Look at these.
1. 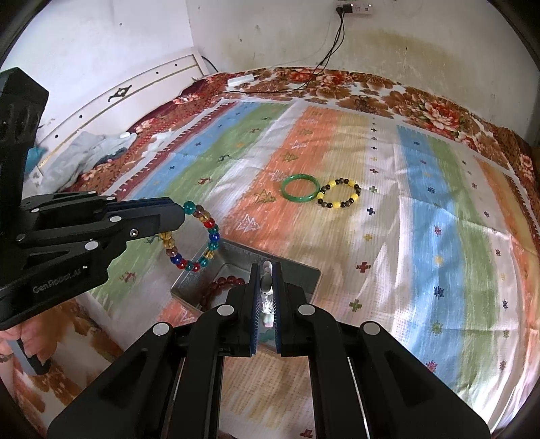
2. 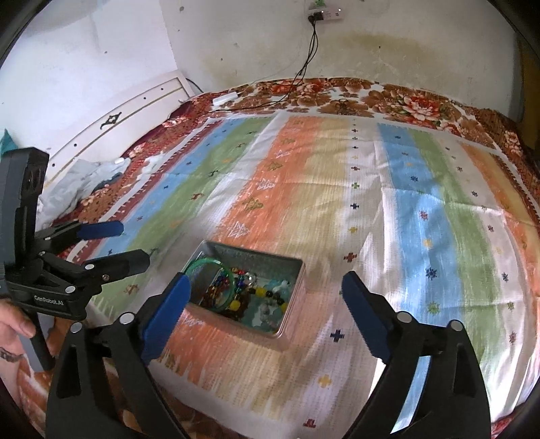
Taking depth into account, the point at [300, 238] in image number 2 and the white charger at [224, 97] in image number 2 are 101 cm apart.
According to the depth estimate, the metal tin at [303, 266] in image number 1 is 21 cm from the camera.
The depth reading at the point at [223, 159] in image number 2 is 55 cm.
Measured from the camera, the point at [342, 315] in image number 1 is 22 cm away.
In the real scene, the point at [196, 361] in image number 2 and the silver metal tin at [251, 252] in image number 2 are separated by 16 cm, point to point.
